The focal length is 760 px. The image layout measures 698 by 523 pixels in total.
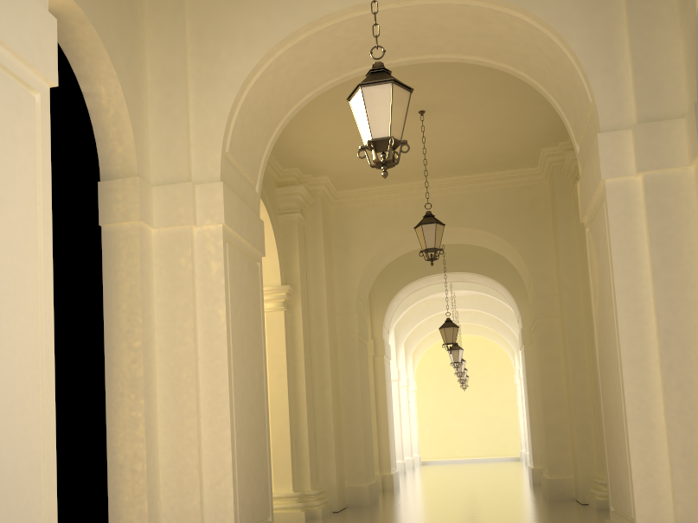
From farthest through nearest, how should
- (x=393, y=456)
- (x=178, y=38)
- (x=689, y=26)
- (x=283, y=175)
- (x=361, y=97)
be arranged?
(x=393, y=456) > (x=283, y=175) > (x=178, y=38) > (x=689, y=26) > (x=361, y=97)

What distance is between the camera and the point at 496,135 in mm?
13959

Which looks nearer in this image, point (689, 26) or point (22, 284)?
point (22, 284)

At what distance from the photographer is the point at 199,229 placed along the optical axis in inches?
300

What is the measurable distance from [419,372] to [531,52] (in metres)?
34.7

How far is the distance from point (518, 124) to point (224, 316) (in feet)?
26.0

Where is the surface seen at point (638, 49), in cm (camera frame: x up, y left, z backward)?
(184, -255, -716)

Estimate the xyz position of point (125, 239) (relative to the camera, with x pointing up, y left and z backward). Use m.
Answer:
(0.22, 2.15, -7.30)

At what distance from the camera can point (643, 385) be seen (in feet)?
21.6

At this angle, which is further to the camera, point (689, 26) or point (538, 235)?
point (538, 235)

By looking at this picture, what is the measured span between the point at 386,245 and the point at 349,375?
9.32 ft

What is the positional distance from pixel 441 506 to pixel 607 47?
9683mm

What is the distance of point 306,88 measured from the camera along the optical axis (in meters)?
8.97

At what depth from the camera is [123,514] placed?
671 centimetres

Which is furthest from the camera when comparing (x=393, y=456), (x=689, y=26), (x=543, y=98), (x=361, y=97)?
(x=393, y=456)

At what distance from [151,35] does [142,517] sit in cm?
484

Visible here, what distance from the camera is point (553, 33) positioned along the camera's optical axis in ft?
24.6

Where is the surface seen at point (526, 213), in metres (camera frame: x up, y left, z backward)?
(0.92, -3.56, -15.72)

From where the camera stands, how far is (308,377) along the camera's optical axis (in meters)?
14.2

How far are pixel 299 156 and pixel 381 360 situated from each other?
299 inches

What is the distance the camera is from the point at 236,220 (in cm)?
797

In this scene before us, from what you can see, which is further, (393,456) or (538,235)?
(393,456)

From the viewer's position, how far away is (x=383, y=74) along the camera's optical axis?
5809mm
